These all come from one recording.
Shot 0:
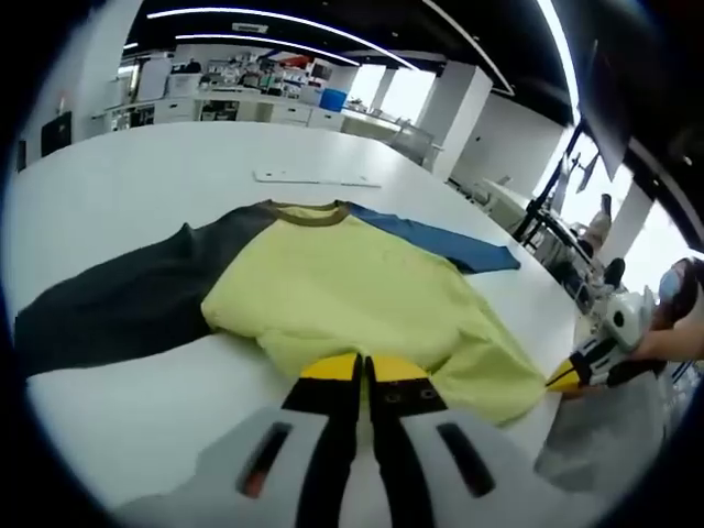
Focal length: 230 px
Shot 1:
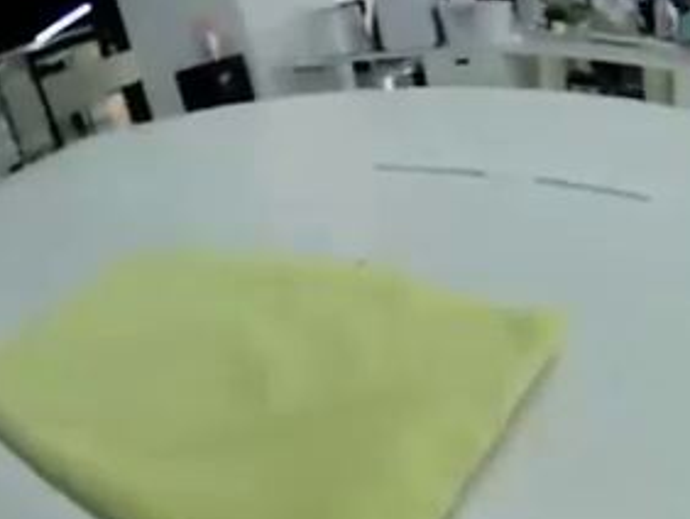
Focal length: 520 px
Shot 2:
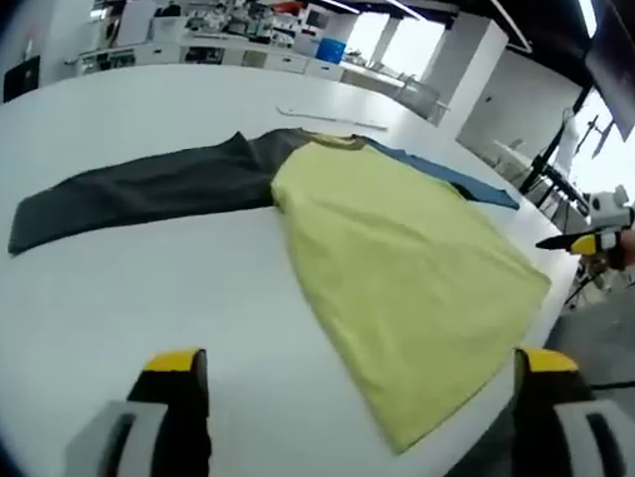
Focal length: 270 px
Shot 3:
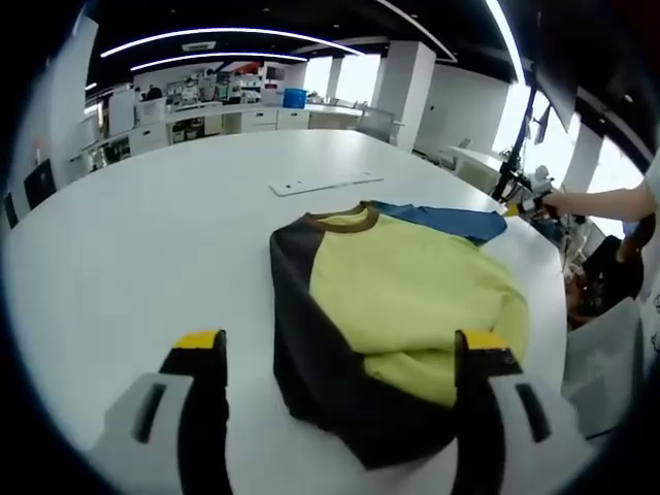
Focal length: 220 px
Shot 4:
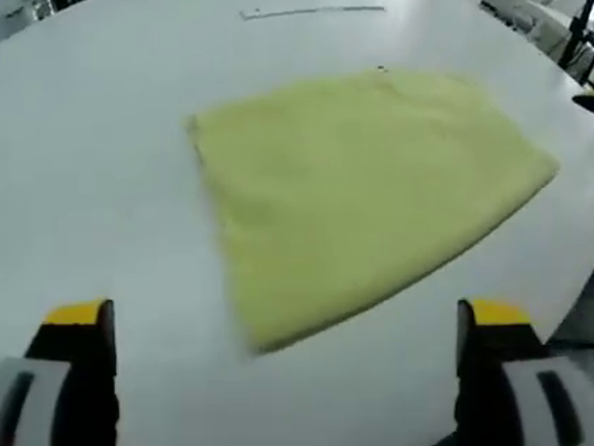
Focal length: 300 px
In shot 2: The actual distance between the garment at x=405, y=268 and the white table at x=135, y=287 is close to 23.7 centimetres.
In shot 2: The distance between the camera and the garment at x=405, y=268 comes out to 24.4 centimetres.
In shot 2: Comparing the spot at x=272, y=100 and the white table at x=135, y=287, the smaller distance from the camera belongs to the white table at x=135, y=287.
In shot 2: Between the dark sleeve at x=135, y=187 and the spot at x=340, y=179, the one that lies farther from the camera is the spot at x=340, y=179.
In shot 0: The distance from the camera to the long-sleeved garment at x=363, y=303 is 23.5 centimetres.
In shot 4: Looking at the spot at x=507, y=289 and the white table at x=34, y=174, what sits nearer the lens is the spot at x=507, y=289.
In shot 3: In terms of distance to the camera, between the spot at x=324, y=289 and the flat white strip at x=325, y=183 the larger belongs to the flat white strip at x=325, y=183.
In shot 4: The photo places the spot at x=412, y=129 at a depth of 26.5 centimetres.
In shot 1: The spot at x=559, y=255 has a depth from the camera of 34.3 centimetres.
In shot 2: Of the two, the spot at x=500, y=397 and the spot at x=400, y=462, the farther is the spot at x=500, y=397.
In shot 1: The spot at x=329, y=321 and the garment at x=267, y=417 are 8.1 centimetres apart.
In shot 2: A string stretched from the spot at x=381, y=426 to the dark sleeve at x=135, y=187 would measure 30.4 centimetres.
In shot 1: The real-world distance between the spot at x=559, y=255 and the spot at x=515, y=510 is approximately 21.7 centimetres.
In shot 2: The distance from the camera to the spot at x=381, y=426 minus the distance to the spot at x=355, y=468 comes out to 2.4 centimetres.
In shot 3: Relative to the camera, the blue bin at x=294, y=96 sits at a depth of 212.7 centimetres.
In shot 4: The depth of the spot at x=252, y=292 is 18.7 centimetres.
